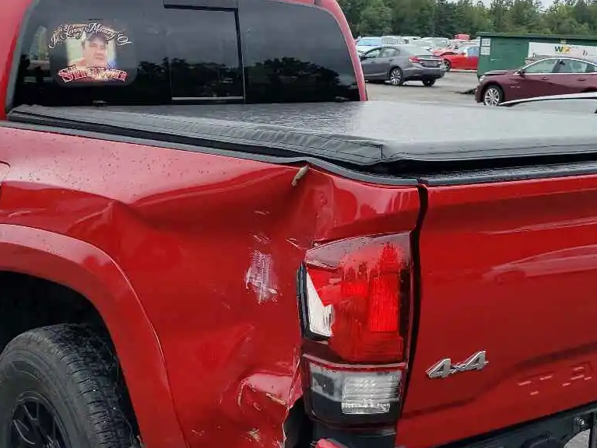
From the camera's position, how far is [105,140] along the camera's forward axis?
2.62 metres

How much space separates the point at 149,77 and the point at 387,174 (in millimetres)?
1887

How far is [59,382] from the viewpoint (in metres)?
2.68

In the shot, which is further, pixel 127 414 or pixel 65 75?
pixel 65 75

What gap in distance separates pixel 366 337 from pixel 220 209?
0.49 meters

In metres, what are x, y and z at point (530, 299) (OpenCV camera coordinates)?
(0.55, 0.18, 2.25)

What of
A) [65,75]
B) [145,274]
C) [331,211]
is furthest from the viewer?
[65,75]

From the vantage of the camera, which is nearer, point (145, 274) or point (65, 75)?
point (145, 274)

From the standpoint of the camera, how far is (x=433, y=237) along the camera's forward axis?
2.03 meters

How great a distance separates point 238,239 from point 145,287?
31 cm

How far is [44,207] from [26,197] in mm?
122

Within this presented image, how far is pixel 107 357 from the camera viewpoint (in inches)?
107

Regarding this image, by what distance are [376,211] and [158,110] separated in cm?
165

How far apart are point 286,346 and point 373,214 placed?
40cm

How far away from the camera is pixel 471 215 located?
209 centimetres

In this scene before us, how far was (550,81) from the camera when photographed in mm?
23251

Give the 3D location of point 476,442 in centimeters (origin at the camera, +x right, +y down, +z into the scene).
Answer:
(45, 56, 237)

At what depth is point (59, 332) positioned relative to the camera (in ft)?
9.23

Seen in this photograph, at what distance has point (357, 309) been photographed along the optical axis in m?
1.98

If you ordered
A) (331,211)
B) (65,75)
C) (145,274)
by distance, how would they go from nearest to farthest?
(331,211) → (145,274) → (65,75)

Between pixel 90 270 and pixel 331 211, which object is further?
pixel 90 270

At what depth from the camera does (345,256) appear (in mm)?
1983

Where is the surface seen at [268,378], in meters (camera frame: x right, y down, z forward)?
(-0.07, 0.36, 2.18)
